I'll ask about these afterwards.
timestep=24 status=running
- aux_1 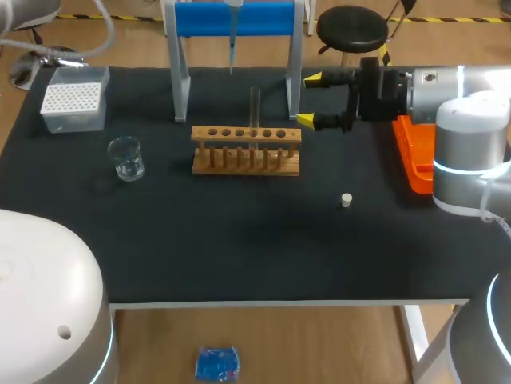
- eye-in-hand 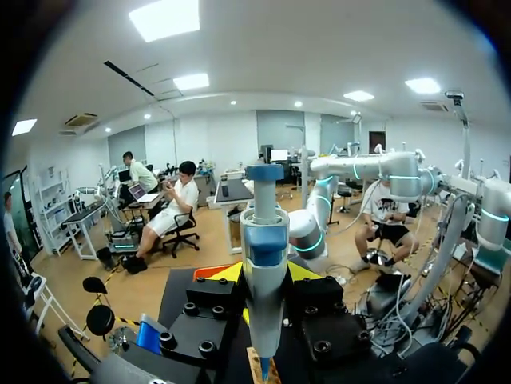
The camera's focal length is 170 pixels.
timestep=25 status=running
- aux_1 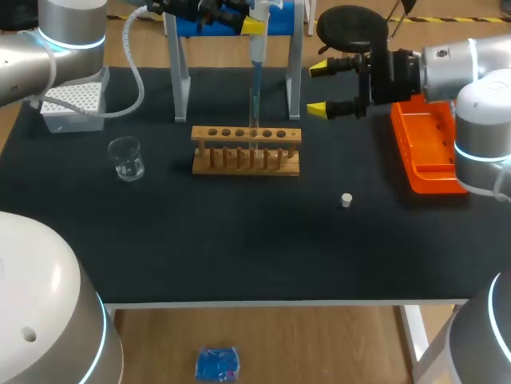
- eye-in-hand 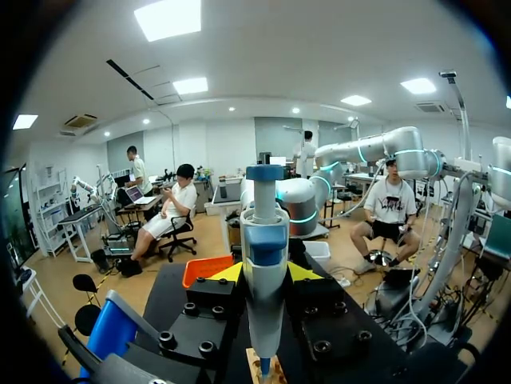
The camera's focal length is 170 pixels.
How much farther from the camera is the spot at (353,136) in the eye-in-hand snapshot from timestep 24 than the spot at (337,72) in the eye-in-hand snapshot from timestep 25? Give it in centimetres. 391 centimeters
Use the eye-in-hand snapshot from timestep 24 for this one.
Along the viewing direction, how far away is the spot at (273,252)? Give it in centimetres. Around 8 centimeters
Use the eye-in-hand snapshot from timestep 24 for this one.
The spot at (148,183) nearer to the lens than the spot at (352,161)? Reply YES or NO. NO
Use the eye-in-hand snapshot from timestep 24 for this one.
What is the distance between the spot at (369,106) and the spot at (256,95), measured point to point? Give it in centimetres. Around 352 centimeters
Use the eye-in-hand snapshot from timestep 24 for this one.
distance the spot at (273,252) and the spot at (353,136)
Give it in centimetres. Around 743 centimeters
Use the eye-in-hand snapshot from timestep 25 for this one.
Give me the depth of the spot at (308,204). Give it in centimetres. Around 45 centimeters
